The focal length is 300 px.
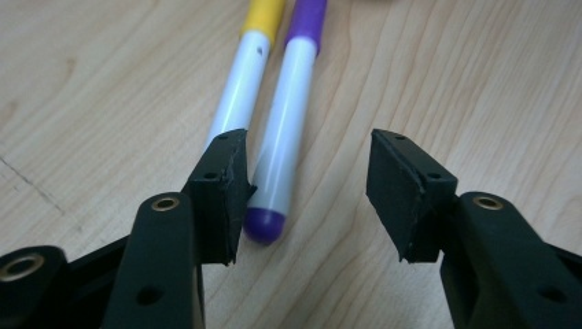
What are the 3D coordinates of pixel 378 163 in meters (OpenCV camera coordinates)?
(0.028, 0.000, 0.094)

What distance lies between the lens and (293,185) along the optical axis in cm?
11.9

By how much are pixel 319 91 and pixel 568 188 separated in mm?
107

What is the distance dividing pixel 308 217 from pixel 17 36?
0.186m

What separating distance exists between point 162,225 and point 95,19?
6.33 inches

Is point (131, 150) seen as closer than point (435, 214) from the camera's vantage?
No

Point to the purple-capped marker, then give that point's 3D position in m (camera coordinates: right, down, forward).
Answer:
(284, 137), at (-0.002, -0.010, 0.113)

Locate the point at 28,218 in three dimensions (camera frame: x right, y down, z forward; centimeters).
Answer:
(-10.3, 2.1, 11.6)

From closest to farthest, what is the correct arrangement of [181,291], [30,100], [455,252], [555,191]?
1. [181,291]
2. [455,252]
3. [555,191]
4. [30,100]

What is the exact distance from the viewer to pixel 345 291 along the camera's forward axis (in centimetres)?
10.2

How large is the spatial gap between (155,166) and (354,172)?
0.082 meters

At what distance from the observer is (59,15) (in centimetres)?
16.7

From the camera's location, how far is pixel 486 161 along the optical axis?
121 mm

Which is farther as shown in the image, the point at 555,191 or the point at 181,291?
the point at 555,191

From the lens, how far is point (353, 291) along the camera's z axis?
10.1 centimetres

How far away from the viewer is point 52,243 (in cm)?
11.1

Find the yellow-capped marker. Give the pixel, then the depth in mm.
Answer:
(243, 82), 127 mm

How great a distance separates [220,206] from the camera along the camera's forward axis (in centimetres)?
7.3

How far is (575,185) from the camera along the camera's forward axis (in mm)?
116
